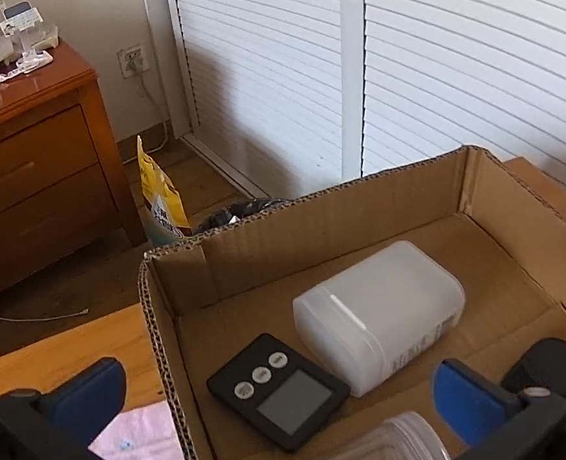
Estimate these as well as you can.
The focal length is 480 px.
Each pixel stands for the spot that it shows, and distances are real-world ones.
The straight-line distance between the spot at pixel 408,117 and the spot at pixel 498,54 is 19.9 cm.
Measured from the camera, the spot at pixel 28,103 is 80.6 cm away.
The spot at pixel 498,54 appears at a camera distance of 49.6 cm.
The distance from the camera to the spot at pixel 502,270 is 32.0 cm.
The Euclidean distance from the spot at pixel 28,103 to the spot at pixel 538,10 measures 84.5 cm.
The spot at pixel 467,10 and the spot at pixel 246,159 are 85.7 cm apart.
